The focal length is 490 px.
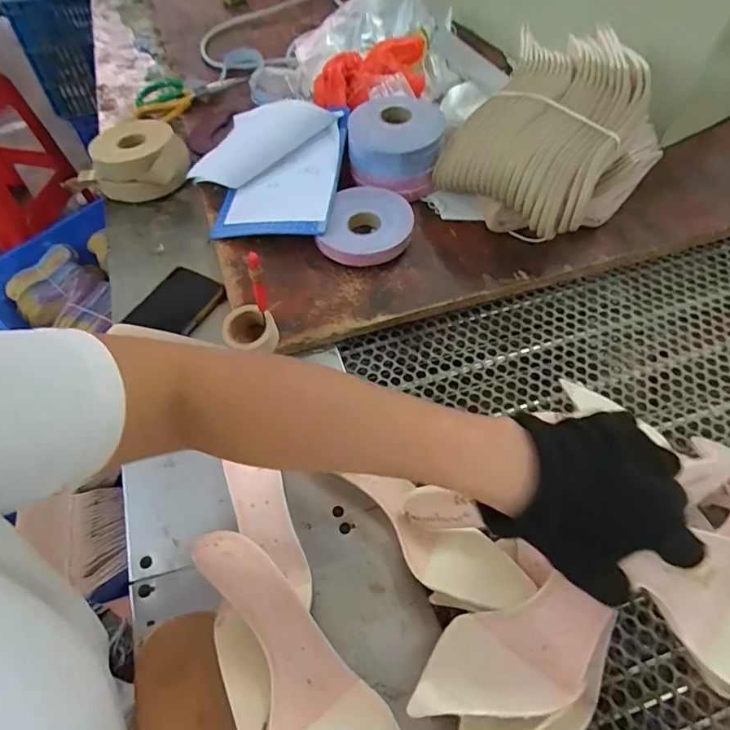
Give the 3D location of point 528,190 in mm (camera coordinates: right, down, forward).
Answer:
(173, -185, 532)

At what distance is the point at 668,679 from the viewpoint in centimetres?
39.0

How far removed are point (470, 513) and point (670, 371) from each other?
1.029 ft

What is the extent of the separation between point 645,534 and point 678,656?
0.226m

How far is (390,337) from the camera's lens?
57.0cm

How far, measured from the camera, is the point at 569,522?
9.83 inches

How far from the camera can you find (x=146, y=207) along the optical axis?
659 millimetres

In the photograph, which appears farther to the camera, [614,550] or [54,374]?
[614,550]

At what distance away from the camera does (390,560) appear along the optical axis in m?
0.408

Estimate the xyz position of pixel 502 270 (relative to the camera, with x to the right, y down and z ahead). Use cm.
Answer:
(15.8, -10.8, 57.5)

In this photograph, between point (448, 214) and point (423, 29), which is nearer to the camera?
point (448, 214)

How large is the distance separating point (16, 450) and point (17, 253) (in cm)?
145.8

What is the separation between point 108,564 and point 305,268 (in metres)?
0.784

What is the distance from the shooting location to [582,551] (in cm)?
25.9

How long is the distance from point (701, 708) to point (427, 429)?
13.24 inches

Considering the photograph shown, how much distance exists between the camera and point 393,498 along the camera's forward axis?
1.381ft

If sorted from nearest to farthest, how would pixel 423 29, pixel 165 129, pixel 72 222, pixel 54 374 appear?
pixel 54 374 → pixel 165 129 → pixel 423 29 → pixel 72 222

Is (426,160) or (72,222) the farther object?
(72,222)

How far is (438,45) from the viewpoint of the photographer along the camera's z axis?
771mm

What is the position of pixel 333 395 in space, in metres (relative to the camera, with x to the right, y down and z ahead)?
(-0.018, 0.017, 0.271)

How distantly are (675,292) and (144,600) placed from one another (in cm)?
66.7

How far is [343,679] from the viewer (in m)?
0.324

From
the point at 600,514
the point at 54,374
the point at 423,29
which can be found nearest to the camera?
the point at 54,374
